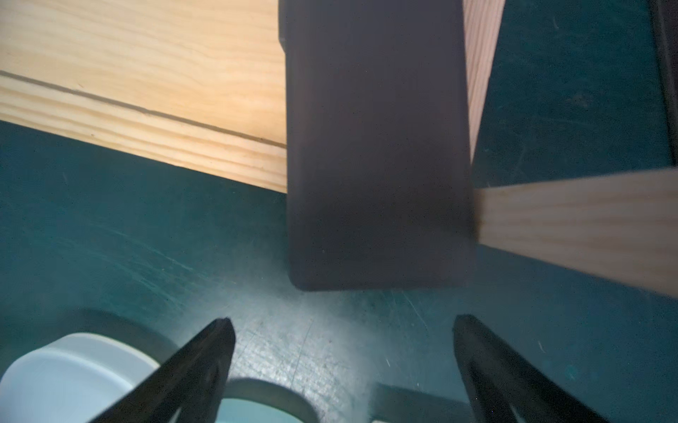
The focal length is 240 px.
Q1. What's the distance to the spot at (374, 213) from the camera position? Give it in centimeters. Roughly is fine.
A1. 9

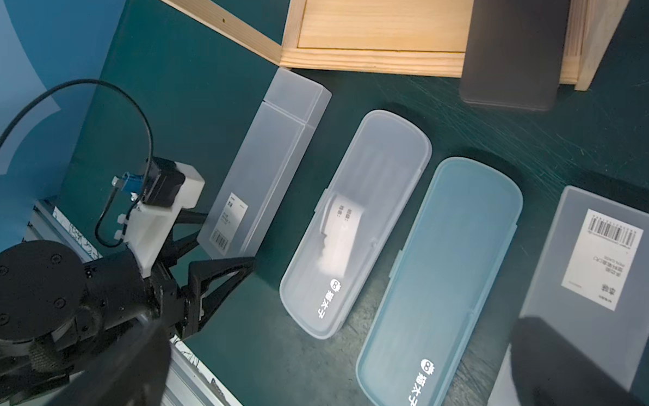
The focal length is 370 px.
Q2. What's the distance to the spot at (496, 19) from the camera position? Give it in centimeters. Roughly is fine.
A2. 28

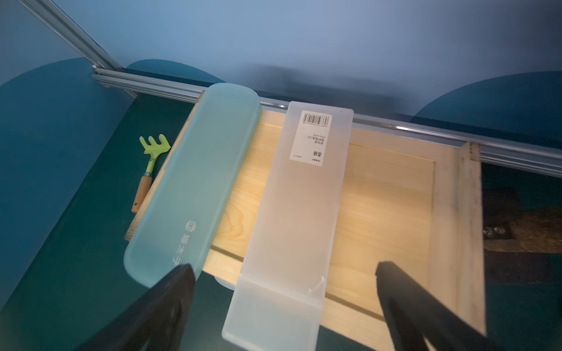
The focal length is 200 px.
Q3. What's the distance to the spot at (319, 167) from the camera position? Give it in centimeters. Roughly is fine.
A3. 19

